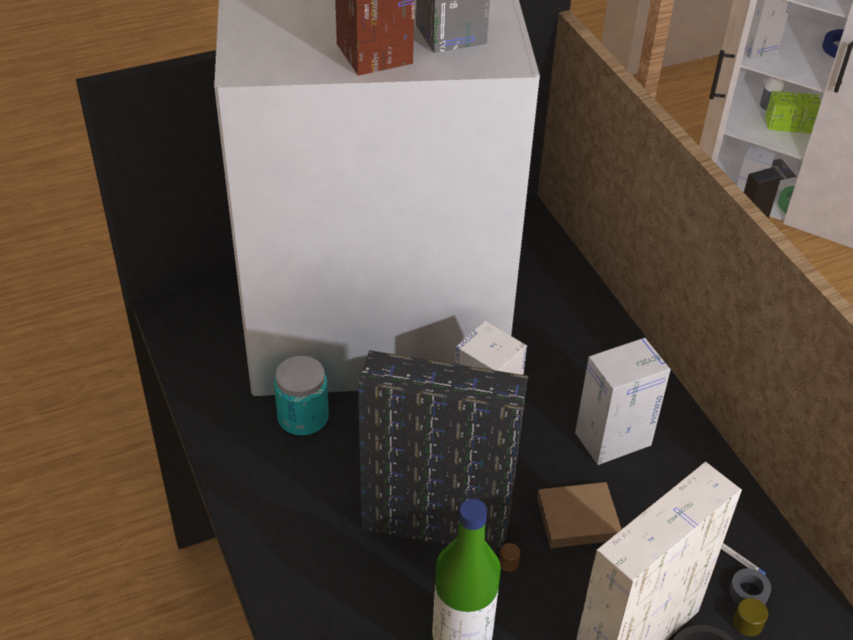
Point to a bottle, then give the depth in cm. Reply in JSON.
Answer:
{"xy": [466, 581], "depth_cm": 137.6}

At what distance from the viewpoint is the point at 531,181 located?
2.156 metres

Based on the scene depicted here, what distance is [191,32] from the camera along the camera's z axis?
383.1 centimetres

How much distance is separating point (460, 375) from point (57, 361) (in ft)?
5.396

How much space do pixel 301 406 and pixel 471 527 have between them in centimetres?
47.2

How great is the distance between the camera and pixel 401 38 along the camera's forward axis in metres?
1.443

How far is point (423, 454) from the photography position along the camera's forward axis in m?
1.520

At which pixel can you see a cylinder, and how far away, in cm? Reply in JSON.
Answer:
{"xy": [750, 617], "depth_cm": 154.6}

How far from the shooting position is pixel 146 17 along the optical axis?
153.02 inches

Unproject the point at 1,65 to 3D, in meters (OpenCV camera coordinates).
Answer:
(-1.306, -0.782, 3.677)

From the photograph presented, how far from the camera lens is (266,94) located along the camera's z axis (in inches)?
56.85

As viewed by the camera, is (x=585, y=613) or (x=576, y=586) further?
(x=576, y=586)

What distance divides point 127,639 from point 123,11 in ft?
7.579

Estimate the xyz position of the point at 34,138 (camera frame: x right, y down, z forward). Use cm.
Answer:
(-112.1, -51.8, 342.5)

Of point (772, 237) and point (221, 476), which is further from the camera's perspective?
point (221, 476)

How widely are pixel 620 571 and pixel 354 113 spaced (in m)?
0.631

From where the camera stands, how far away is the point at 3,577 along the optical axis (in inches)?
95.06

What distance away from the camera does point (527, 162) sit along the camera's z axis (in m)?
1.556

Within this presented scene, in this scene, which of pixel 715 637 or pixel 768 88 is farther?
pixel 768 88
